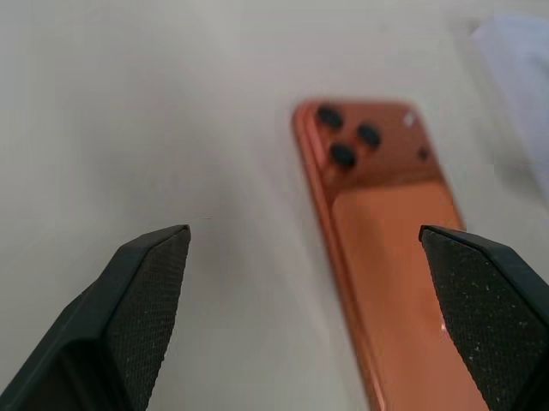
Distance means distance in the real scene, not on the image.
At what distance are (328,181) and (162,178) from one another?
0.063 meters

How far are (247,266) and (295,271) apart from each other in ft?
0.063

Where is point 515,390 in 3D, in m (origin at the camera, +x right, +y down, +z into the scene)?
(0.045, 0.035, 0.063)

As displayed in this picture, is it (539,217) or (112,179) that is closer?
(112,179)

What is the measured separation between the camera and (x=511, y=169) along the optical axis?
0.618 feet

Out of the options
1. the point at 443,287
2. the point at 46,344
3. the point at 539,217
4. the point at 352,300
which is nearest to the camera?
the point at 46,344

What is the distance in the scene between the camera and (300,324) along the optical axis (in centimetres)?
12.1

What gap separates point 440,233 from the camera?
0.296 feet

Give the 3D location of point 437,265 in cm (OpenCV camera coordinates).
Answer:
(4.5, 1.6, 9.3)

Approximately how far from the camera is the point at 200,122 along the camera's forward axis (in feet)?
0.428

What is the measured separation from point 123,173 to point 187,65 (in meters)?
0.053

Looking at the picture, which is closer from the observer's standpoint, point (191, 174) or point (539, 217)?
point (191, 174)

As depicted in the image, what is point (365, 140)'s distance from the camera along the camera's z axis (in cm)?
14.8

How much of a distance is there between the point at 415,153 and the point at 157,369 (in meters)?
0.138

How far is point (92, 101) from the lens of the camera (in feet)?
0.386

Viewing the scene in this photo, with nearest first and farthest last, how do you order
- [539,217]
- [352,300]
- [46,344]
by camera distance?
[46,344] < [352,300] < [539,217]

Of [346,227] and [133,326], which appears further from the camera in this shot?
[346,227]

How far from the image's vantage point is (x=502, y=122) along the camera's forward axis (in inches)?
7.77

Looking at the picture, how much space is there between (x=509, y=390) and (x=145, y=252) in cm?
7.7

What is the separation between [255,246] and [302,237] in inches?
0.79

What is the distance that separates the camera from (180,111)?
129 millimetres

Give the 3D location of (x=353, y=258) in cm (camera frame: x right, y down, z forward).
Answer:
(3.0, 1.9, 12.9)

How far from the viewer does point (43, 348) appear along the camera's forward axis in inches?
2.22
